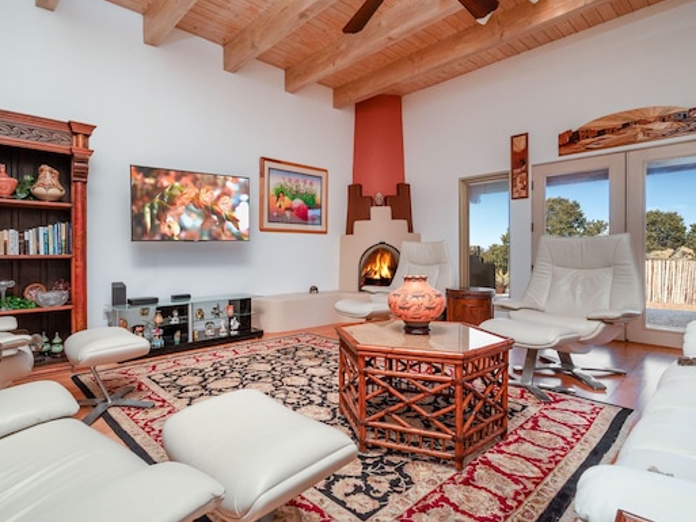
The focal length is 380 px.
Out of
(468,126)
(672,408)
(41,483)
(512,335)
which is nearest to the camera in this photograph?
(41,483)

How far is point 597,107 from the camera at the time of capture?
4021 millimetres

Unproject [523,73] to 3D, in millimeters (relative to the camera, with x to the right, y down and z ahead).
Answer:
(1991, -2158, 4493)

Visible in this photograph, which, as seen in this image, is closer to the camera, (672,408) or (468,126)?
(672,408)

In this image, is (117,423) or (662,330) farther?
(662,330)

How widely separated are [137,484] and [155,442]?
1.29m

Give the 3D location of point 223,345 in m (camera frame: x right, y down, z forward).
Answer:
(-1.25, 0.83, 3.73)

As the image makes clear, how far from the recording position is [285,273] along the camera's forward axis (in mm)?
4848

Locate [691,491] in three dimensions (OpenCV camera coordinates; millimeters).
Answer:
(534, 360, 650)

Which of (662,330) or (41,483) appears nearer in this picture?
(41,483)

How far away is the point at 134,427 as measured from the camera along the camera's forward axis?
1948 mm

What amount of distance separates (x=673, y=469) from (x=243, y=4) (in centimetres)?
421

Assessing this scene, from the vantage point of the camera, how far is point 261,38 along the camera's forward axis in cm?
360

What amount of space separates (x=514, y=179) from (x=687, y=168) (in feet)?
4.74

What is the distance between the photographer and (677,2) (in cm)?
357

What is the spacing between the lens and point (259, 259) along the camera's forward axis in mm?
4568

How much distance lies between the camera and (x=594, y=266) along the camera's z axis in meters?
3.19

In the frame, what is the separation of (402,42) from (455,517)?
14.2 feet

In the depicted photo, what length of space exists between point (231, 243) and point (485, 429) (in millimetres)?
3279

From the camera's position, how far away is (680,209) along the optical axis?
3.73 meters

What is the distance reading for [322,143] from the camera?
5235 millimetres

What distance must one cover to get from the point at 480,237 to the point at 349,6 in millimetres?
3076

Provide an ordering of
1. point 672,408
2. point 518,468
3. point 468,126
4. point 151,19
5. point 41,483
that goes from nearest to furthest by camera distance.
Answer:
point 41,483 < point 672,408 < point 518,468 < point 151,19 < point 468,126
